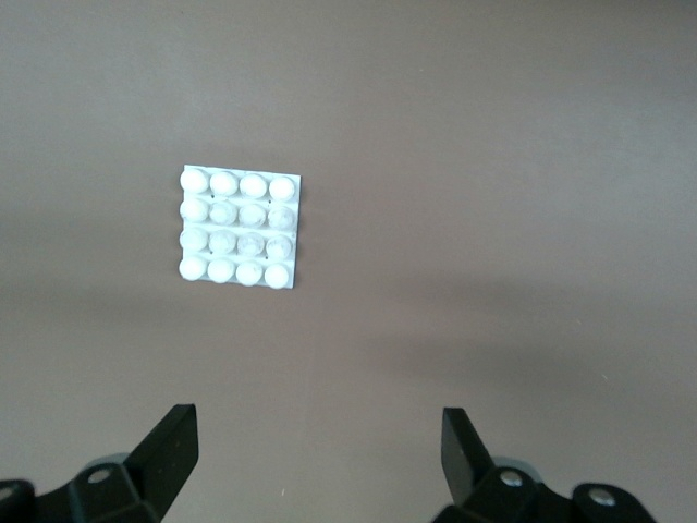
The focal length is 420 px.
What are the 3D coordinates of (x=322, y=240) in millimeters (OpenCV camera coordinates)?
(-32, -26, 479)

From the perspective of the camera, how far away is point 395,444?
0.529 metres

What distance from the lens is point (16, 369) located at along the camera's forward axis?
20.27 inches

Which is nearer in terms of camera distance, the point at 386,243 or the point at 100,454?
the point at 386,243

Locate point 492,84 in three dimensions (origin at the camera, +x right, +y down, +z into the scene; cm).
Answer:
(14.9, -18.8, 44.1)

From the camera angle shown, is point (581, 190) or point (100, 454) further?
point (100, 454)

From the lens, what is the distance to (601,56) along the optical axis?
0.434 m

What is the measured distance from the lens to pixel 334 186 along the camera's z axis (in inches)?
18.34

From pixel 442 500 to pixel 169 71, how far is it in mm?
609

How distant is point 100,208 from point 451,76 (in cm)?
41.2

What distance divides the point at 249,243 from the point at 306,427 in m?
0.243

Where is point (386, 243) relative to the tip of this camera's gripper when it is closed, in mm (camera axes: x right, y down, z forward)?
(50, -82, 314)

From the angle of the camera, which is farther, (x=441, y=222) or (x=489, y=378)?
(x=489, y=378)

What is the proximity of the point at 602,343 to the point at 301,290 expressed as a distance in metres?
0.364

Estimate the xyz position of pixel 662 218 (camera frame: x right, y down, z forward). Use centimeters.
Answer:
(34.9, -5.0, 46.8)

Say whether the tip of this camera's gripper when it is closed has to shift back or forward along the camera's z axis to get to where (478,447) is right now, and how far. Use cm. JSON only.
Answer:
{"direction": "back", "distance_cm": 4.6}

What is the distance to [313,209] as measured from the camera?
0.472 metres

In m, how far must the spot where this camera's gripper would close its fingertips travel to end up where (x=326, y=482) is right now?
0.440

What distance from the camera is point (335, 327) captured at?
1.637 feet

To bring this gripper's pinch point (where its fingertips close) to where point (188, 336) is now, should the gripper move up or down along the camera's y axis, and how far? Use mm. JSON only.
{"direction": "down", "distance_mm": 28}

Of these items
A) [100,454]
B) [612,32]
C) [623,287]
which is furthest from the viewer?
[100,454]

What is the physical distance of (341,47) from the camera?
17.13 inches

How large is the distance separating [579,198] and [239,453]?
0.512 meters

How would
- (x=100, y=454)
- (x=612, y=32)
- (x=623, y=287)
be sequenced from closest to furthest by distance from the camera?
(x=612, y=32) → (x=623, y=287) → (x=100, y=454)

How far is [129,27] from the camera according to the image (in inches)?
17.06

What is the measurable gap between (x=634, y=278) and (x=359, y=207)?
0.327 metres

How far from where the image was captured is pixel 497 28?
42.9 centimetres
